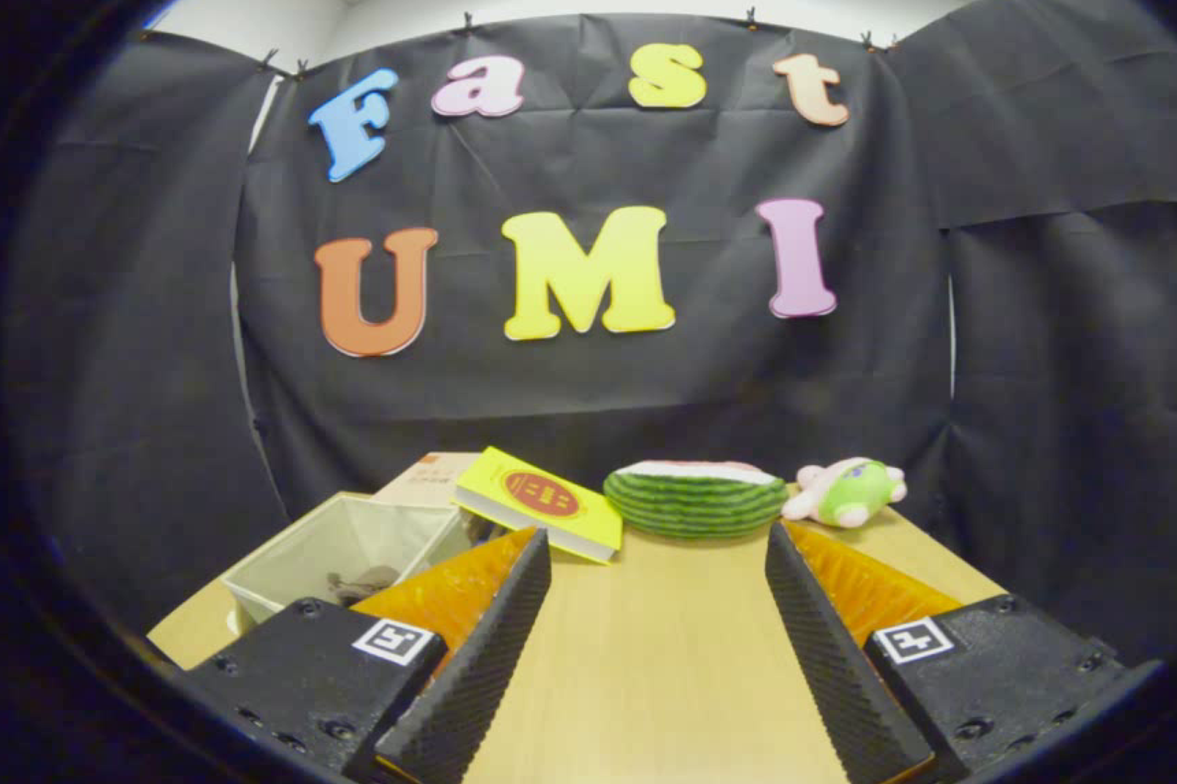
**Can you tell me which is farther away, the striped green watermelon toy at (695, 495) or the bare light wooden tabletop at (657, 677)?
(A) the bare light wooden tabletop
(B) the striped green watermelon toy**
B

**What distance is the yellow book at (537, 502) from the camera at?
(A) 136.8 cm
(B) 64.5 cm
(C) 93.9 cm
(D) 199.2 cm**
B

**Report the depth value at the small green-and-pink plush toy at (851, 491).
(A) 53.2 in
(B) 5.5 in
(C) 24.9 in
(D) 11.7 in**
C

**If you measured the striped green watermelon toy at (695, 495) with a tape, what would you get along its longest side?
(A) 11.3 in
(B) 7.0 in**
A

